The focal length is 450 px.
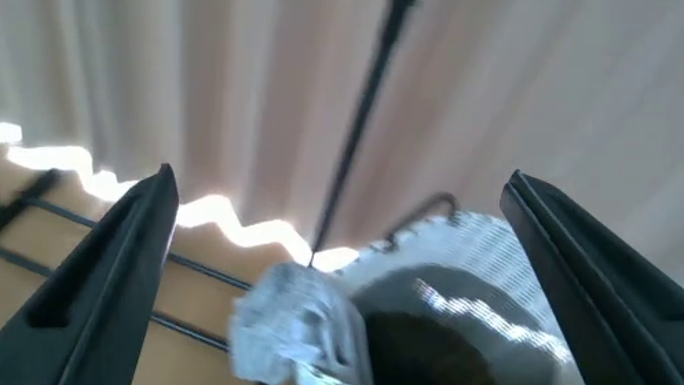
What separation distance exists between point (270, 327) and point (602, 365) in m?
0.399

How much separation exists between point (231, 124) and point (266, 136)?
83 mm

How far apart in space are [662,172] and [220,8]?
3.037 ft

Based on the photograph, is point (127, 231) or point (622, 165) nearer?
point (127, 231)

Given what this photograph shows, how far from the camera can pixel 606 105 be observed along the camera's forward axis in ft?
2.880

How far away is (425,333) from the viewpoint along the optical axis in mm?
908

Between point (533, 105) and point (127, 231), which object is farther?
point (533, 105)

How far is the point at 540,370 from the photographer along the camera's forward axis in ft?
2.541

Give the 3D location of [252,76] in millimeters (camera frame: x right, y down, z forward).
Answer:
(-182, -236, 906)

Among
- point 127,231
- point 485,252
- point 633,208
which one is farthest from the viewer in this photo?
point 633,208

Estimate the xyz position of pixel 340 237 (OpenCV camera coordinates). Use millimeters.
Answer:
(-5, 121, 1204)

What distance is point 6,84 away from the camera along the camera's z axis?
98.8cm

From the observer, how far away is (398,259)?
2.439ft

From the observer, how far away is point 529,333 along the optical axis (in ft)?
2.661

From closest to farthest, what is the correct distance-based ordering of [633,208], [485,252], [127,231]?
[127,231] → [485,252] → [633,208]

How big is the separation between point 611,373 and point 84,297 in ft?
0.507

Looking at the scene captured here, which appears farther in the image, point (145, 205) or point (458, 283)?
point (458, 283)

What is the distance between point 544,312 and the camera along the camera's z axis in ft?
2.594

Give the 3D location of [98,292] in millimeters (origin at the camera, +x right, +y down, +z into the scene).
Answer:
(-74, 30, 130)

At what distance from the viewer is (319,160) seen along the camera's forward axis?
1042mm

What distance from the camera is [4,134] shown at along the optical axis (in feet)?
3.565

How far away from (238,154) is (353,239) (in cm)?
38.0

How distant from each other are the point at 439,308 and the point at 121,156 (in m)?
0.835
